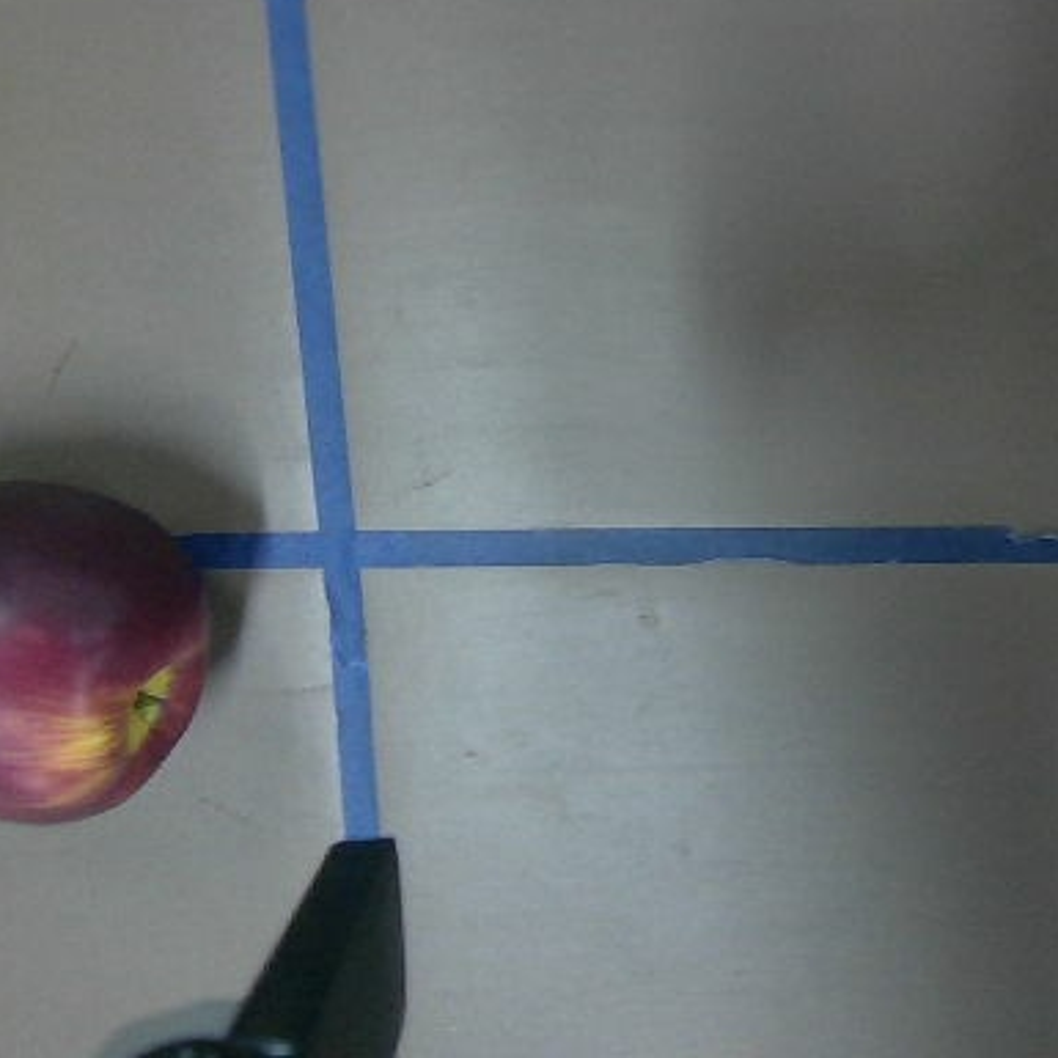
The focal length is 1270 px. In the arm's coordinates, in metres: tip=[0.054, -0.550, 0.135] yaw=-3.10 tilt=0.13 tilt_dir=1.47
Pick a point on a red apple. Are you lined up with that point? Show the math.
Red apple: pixel (6, 633)
Where the gripper would land: (746, 504)
Offset right in the image ≈ -0.149 m
Offset up in the image ≈ -0.009 m
Image right, in the arm's axes = (cos(yaw), sin(yaw)) = (cos(-3.10), sin(-3.10)) = (-0.999, -0.042)
Image up, in the arm's axes = (-sin(yaw), cos(yaw)) = (0.042, -0.999)
Move = offset right × image right + offset up × image up = -0.149 × (-0.999, -0.042) + (-0.009) × (0.042, -0.999) = (0.148, 0.015) m
New position = tip + move = (0.054, -0.550) + (0.148, 0.015) = (0.202, -0.535) m
Length of the move = √(0.148² + 0.015²) = 0.149 m
Lined up (within 0.02 m)? 0.149 ≥ 0.02, so no
